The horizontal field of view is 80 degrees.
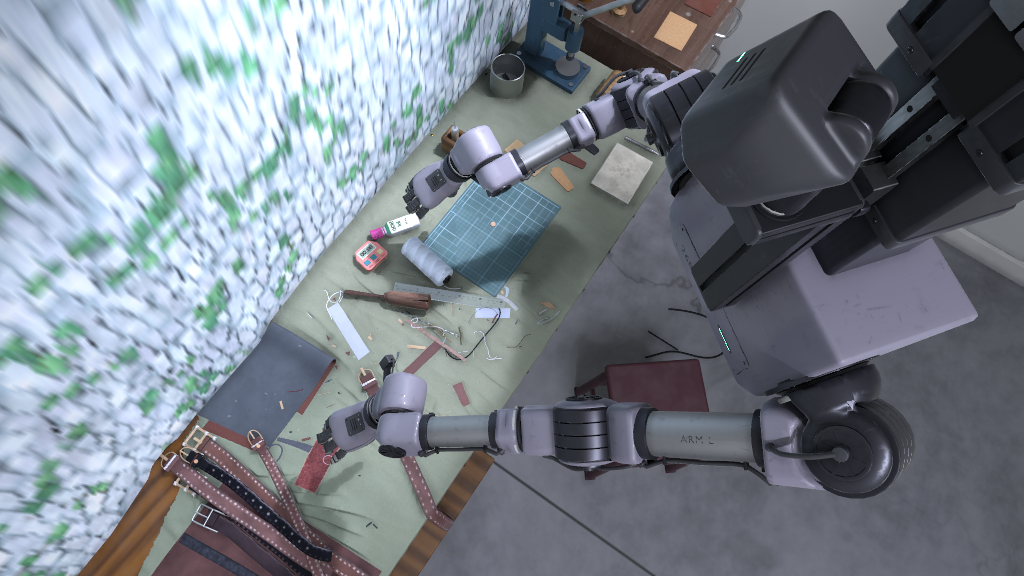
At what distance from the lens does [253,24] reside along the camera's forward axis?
854mm

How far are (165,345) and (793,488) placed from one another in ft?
6.36

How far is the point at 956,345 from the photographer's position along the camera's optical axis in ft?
7.52

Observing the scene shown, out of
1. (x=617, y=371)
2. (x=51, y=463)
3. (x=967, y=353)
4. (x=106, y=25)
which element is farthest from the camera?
(x=967, y=353)

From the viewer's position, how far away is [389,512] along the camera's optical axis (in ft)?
4.14

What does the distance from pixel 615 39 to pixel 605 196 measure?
48.1 cm

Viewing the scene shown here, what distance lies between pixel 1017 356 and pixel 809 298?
2342 millimetres

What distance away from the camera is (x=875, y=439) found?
0.62 m

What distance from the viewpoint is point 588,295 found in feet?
7.35

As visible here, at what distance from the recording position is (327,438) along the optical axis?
1.11 metres

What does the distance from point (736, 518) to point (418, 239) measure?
1.42m

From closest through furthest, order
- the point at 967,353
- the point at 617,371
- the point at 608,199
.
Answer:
the point at 608,199 → the point at 617,371 → the point at 967,353

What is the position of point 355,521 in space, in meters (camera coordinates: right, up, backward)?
(-0.322, -0.481, -1.248)

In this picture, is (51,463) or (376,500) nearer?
(51,463)

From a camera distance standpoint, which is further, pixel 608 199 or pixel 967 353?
pixel 967 353

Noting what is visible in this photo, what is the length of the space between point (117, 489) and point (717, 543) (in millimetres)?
1700

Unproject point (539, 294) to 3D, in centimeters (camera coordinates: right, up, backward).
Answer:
(6.6, -1.6, -145.2)

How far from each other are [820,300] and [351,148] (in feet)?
3.26

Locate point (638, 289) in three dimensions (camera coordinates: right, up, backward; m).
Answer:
(0.473, -0.006, -2.265)

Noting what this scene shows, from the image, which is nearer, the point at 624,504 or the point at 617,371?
the point at 617,371

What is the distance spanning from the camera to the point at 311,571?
1201 mm

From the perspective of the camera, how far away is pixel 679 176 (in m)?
0.76

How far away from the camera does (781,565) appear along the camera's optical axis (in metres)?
1.97
